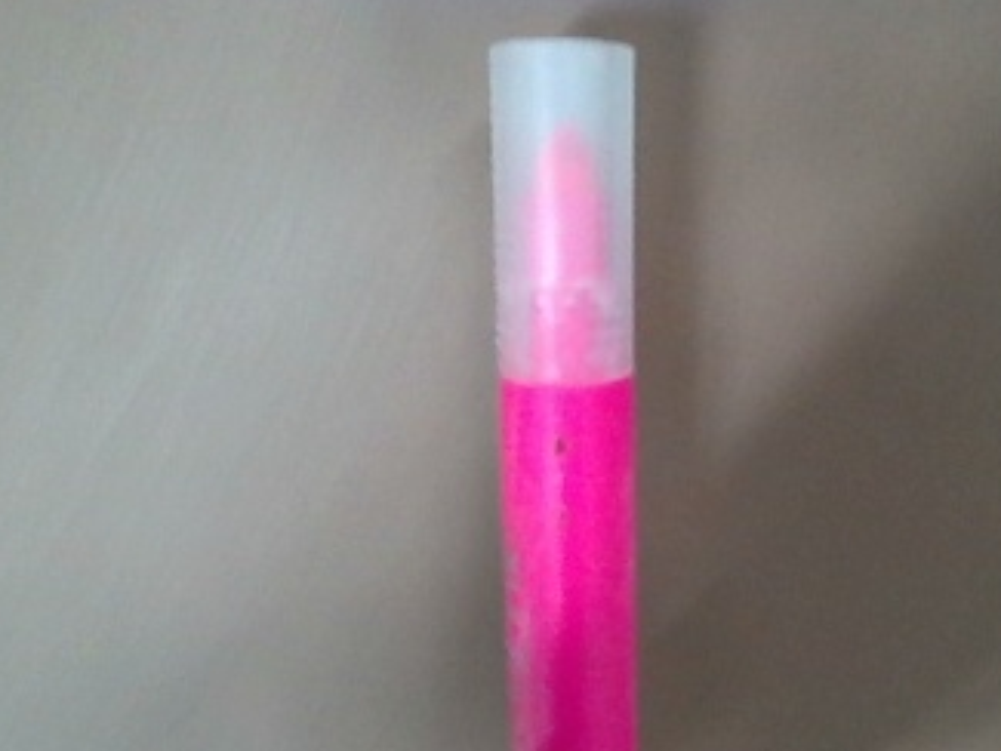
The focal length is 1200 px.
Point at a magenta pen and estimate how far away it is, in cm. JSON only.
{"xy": [562, 93], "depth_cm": 12.3}
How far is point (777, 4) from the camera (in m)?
0.139
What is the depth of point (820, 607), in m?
0.167
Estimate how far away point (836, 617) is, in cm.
16.7
